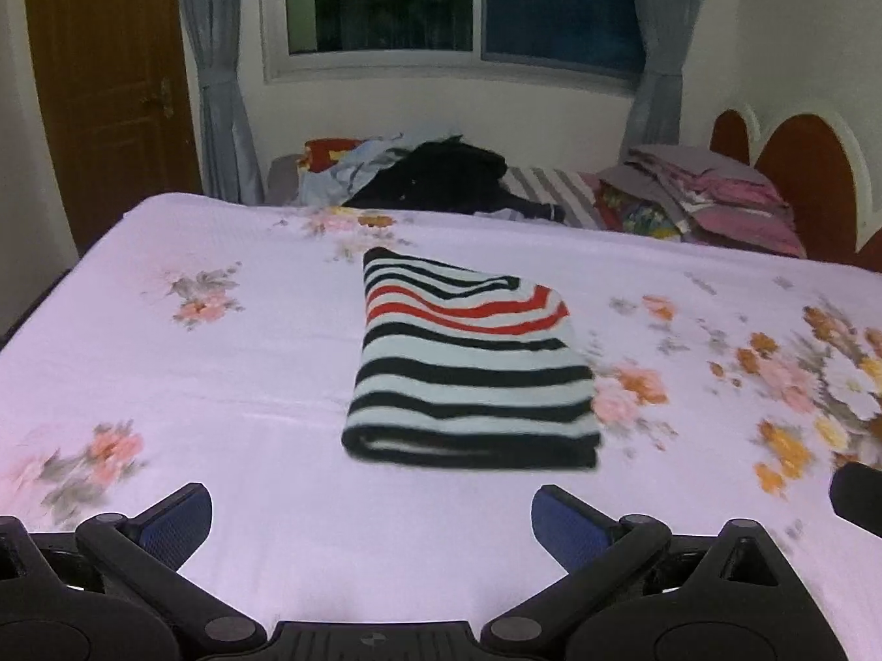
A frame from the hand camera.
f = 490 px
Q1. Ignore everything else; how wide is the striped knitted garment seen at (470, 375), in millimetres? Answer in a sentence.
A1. The breadth of the striped knitted garment seen at (470, 375) is about 206 millimetres.

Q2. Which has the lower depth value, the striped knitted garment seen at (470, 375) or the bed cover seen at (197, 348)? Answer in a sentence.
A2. Looking at the striped knitted garment seen at (470, 375) and the bed cover seen at (197, 348), what sits nearer the lens is the striped knitted garment.

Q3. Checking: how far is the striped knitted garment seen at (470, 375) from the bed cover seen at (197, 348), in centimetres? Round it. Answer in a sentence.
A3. distance from the striped knitted garment seen at (470, 375) to the bed cover seen at (197, 348) is roughly 28 centimetres

